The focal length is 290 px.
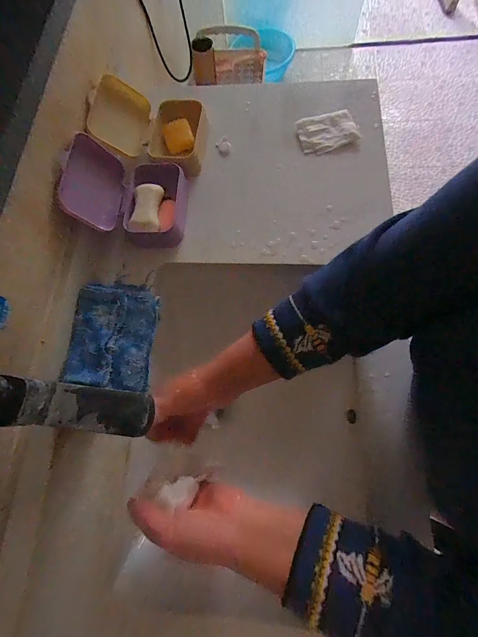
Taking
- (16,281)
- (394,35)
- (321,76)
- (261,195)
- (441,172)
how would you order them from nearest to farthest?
(16,281)
(261,195)
(441,172)
(321,76)
(394,35)

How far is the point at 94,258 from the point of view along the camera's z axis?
1.405ft

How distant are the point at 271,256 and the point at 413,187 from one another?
1382 mm

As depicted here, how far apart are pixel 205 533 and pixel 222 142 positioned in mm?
560

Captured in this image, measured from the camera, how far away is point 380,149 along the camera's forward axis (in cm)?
48.6

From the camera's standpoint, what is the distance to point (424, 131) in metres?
1.54

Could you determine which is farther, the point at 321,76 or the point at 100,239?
the point at 321,76

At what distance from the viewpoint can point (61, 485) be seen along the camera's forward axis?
35.2 centimetres

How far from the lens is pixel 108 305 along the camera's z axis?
1.413 ft

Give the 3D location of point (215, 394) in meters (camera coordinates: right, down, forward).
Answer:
(-0.027, 0.087, 0.335)

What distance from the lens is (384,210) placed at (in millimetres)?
449

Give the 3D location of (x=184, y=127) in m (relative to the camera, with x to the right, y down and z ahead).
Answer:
(-0.093, -0.326, 0.496)

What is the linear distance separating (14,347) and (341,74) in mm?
2165

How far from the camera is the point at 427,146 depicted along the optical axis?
150.3 centimetres

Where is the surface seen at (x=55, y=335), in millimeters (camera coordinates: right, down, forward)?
(-253, 23, 401)

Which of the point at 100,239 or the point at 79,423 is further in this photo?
the point at 100,239

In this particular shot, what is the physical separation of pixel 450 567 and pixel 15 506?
17.20 inches

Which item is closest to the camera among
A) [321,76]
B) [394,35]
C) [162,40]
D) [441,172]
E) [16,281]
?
[16,281]

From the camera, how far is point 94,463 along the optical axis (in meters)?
0.37

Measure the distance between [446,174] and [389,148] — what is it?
0.31 metres

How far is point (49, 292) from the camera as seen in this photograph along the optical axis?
1.323 ft

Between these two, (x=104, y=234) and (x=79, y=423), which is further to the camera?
(x=104, y=234)

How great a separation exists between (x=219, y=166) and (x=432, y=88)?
6.134 feet
